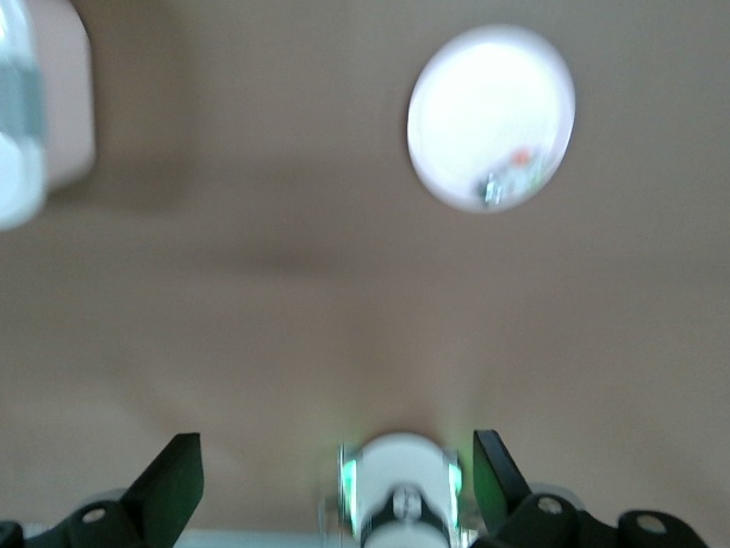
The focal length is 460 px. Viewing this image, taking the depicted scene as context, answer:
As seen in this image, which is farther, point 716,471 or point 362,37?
point 716,471

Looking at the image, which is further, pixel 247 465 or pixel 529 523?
pixel 247 465

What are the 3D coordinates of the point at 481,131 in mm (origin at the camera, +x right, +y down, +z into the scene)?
(133, -162, 523)

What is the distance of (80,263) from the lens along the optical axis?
23.96 inches

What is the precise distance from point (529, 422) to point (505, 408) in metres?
0.05

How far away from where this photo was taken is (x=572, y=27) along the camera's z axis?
0.48m

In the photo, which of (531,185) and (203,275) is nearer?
(531,185)

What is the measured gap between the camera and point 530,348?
0.64 m

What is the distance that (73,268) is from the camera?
612mm

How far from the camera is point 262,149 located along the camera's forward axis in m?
0.54

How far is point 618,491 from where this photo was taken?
73.5 cm

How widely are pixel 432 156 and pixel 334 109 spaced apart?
0.12 meters

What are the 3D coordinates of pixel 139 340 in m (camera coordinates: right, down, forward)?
(-0.319, 0.094, 0.653)

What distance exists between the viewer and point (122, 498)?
0.12 metres

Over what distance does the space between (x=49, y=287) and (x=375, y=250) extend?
1.467 feet

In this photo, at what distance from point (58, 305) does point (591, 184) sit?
0.71 meters

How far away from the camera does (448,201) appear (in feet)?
1.84

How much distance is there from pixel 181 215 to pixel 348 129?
0.23m

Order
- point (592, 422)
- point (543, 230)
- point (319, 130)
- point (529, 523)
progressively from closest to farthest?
point (529, 523) < point (319, 130) < point (543, 230) < point (592, 422)

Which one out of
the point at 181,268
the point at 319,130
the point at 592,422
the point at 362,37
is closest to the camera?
the point at 362,37

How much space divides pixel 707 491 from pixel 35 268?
1059 mm

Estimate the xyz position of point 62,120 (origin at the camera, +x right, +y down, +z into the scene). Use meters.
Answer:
(-0.296, -0.150, 0.448)

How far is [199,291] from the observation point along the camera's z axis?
2.029 ft
